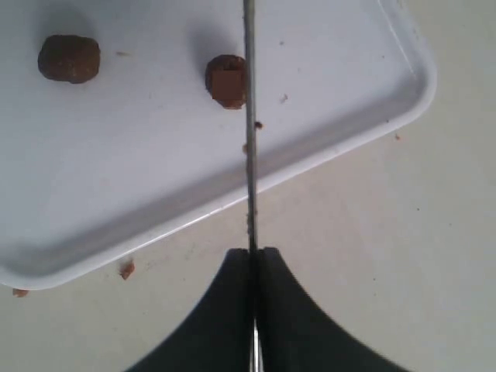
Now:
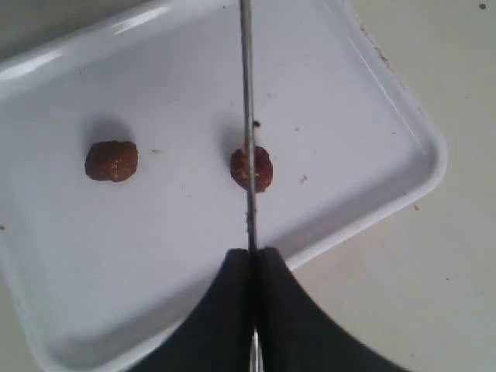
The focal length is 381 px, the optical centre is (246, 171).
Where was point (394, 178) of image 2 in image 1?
[379, 104]
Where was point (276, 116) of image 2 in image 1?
[260, 25]
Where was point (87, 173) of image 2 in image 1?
[40, 70]
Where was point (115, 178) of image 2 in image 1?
[74, 79]
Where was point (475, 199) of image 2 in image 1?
[457, 132]
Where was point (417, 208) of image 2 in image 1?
[398, 137]
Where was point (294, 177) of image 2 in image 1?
[274, 94]
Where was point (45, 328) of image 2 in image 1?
out of view
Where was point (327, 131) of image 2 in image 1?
[314, 47]
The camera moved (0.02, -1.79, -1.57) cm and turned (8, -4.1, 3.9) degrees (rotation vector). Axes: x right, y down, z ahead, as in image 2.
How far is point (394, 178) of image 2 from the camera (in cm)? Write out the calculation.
Same point in image 1: (379, 104)
Lens distortion: small
With the camera's turn undone = (379, 104) rotated by (-8, 4.1, -3.9) degrees = (405, 147)
Shift in y = 147 − 178 = -31 px
Pixels from centre = 147 − 171 = -24 px
Depth = (focal length × move down − pixels from centre × move ahead) / shift = (381 × (-1.79) − (-24) × (-1.57)) / (-31) = (-681.99 − 37.68) / (-31) = -719.67 / (-31) = 23.2 cm
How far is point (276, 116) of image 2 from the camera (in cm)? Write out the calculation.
Same point in image 1: (260, 25)
Lens distortion: small
With the camera's turn undone = (260, 25) rotated by (-8, 4.1, -3.9) degrees = (278, 81)
Shift in y = 81 − 116 = -35 px
Pixels from centre = 81 − 171 = -90 px
Depth = (focal length × move down − pixels from centre × move ahead) / shift = (381 × (-1.79) − (-90) × (-1.57)) / (-35) = (-681.99 − 141.3) / (-35) = -823.29 / (-35) = 23.5 cm
